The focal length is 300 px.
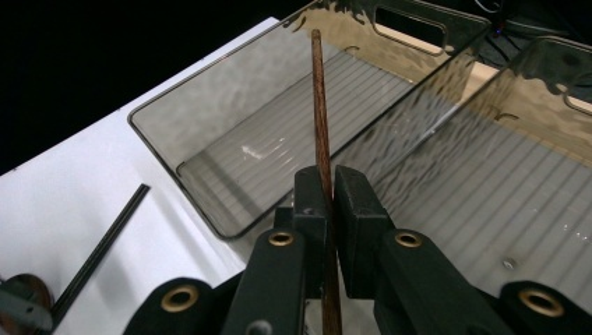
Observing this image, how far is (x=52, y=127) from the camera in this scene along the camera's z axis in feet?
1.27

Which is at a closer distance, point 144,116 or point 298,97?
point 144,116

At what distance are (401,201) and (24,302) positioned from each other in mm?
247

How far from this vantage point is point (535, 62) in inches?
8.86

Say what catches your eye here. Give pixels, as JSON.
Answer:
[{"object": "brown wooden chopstick", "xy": [319, 98]}]

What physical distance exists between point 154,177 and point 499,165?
309mm

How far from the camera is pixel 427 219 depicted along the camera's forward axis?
0.23 m

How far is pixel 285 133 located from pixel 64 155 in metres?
0.25

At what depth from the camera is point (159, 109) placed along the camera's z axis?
0.25m

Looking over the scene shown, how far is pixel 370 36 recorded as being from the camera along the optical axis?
337mm

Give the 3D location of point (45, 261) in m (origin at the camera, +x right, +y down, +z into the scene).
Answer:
(-0.219, 0.081, 0.263)

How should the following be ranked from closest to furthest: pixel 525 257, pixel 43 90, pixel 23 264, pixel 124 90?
1. pixel 525 257
2. pixel 23 264
3. pixel 43 90
4. pixel 124 90

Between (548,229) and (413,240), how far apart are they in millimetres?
203

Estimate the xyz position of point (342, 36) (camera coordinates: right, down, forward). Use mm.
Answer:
(56, -155, 356)

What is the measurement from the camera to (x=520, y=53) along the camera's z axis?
0.21 metres

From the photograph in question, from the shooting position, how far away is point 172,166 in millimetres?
291

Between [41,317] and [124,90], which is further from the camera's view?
[124,90]

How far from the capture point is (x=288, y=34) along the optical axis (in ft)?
0.99
